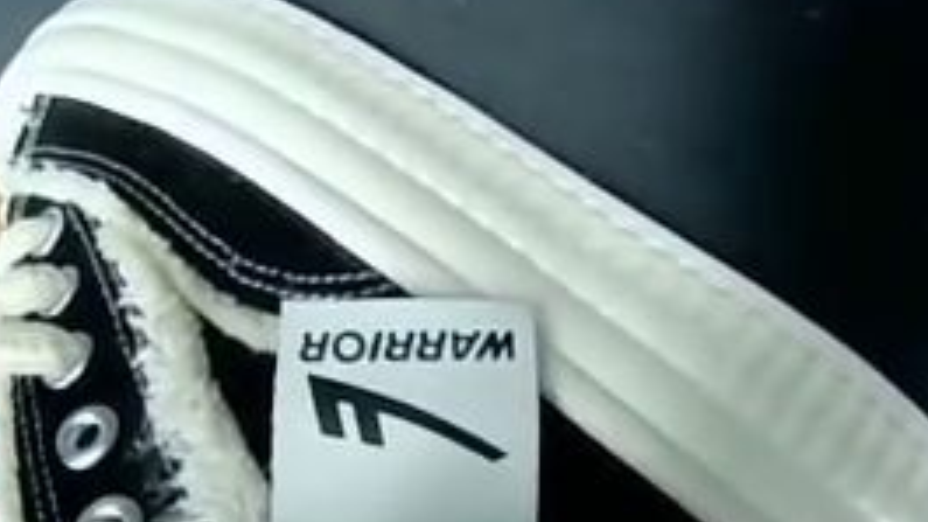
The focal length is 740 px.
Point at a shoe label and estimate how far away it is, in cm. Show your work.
Location: (400, 394)
Endpoints: (274, 430), (537, 430)
Size in the image = 537 - 274 = 263 px
True size ~ 3.5 cm
Depth = focal length * true size / size in the image = 740 * 3.5 / 263 = 9.8 cm
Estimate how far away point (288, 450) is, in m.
0.097
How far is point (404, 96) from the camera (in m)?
0.119
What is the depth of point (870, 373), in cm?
8.9
